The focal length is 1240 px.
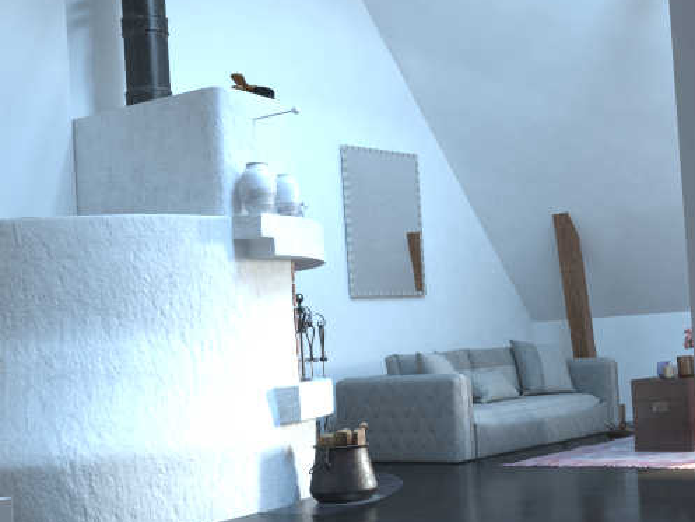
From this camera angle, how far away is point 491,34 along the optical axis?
974 cm

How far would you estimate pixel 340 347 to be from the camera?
31.2 feet

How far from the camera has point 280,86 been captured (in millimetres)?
9273

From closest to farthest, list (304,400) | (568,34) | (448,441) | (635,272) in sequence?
(304,400)
(448,441)
(568,34)
(635,272)

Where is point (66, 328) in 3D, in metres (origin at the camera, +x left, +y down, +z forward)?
(1.39, 0.34, 6.23)

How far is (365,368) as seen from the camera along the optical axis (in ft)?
31.9

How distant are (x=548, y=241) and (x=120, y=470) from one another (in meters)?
5.87

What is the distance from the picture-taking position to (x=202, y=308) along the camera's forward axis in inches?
258

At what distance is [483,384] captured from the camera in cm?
944

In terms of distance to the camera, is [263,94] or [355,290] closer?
[263,94]

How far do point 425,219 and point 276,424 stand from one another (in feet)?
13.3

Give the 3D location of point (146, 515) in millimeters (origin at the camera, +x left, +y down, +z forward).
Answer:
(966, 1225, 5980)

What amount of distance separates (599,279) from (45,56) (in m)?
5.48

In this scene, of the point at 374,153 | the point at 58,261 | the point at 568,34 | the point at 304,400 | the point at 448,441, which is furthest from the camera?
the point at 374,153

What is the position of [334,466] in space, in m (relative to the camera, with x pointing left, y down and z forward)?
(0.07, 1.12, 6.75)

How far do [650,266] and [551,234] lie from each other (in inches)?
35.8

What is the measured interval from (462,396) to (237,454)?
2.39 metres

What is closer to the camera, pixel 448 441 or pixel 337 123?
pixel 448 441

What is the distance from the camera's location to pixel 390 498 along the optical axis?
6754mm

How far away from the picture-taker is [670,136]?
957cm

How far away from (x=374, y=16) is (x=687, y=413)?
164 inches

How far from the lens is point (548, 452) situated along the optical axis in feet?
28.5
